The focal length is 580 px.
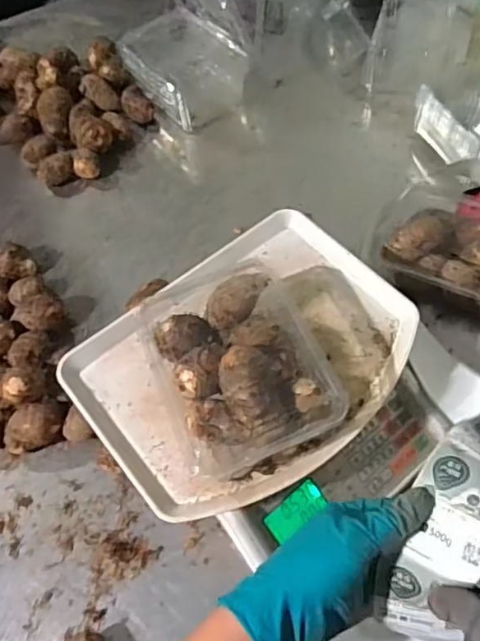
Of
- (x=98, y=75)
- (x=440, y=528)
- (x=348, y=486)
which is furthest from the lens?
(x=98, y=75)

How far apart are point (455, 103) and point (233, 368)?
646mm

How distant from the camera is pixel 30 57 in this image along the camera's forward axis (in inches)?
37.69

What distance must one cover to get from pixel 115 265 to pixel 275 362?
0.349 meters

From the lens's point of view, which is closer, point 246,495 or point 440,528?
point 440,528

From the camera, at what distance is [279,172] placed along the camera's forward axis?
827 mm

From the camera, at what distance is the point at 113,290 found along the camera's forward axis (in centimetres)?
73.5

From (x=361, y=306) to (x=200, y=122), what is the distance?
17.93 inches

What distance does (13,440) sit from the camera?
24.09 inches

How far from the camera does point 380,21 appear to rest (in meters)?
0.860

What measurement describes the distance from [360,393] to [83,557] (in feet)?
1.032

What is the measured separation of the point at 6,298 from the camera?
28.50 inches

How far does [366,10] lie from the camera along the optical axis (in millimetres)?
907

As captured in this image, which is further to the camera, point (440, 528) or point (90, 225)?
point (90, 225)

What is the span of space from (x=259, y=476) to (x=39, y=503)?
0.260m

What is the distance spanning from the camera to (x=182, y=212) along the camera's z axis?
78.1cm

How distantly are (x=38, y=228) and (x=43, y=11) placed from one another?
0.520 m

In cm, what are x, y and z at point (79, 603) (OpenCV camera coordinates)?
(-15.0, 26.6, 54.9)

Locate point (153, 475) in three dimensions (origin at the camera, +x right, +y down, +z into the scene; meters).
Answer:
(-0.072, 0.129, 0.483)

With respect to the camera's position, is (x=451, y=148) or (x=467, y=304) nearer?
(x=467, y=304)

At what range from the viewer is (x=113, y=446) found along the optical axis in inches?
19.26

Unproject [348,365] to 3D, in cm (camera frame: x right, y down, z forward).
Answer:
(10.0, 4.1, 52.3)

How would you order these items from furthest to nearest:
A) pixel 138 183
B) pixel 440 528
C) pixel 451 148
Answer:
pixel 138 183
pixel 451 148
pixel 440 528
